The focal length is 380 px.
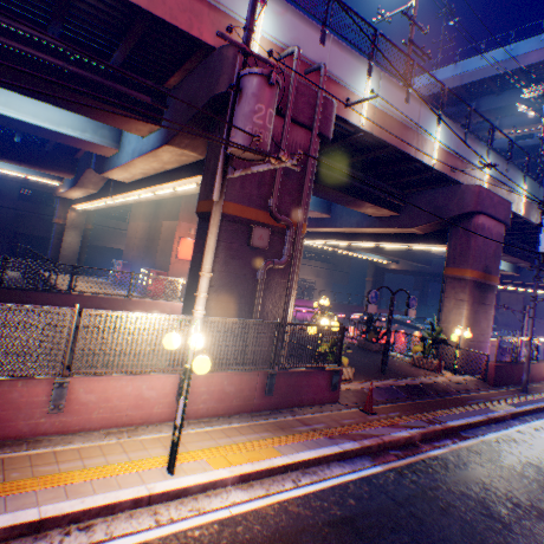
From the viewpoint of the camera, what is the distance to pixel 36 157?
24.6 m

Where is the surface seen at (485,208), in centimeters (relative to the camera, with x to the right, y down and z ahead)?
(1060, -320, 1848)

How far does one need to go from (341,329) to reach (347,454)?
340 cm

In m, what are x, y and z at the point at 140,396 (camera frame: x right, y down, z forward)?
(-2.59, 2.41, 7.70)

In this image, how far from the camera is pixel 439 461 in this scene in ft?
29.4

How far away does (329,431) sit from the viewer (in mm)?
9106

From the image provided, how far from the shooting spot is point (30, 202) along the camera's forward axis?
139 ft

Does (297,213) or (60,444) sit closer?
(60,444)

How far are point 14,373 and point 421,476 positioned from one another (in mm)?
7863

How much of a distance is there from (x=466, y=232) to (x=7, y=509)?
19495 millimetres

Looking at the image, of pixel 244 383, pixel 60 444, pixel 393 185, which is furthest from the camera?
pixel 393 185

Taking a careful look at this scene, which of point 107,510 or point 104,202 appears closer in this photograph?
point 107,510

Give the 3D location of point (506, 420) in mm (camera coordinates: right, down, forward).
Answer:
(7856, 4894, 13016)

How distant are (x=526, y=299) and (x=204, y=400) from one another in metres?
57.8

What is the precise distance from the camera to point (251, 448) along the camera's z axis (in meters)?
7.60

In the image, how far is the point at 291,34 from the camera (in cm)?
1153

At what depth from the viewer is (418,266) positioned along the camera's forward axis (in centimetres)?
5536

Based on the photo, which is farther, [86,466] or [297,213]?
[297,213]

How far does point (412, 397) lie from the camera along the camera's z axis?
42.7 feet

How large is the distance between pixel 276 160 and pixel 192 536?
5.54m

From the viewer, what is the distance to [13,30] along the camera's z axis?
10158 mm

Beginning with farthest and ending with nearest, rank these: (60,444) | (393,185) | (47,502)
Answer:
1. (393,185)
2. (60,444)
3. (47,502)

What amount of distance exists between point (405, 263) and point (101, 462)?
55.9 metres
